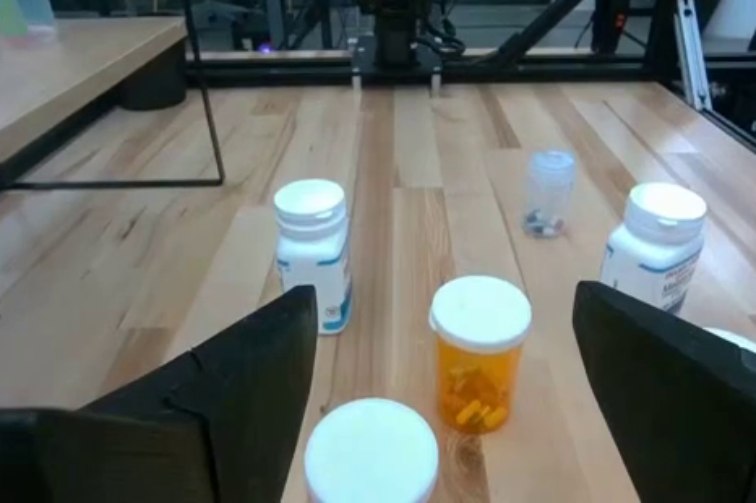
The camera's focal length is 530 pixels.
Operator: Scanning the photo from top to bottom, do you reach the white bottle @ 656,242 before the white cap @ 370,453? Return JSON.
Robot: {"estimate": "yes"}
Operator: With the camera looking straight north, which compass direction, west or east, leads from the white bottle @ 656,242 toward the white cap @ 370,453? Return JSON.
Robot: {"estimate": "west"}
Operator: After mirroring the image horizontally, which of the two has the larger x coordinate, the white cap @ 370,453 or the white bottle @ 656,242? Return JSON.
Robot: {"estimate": "the white cap"}
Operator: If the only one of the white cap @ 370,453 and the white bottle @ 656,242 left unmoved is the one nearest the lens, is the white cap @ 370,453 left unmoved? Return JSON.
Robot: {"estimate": "yes"}
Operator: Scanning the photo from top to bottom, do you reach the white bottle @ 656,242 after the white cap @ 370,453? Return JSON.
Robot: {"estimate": "no"}
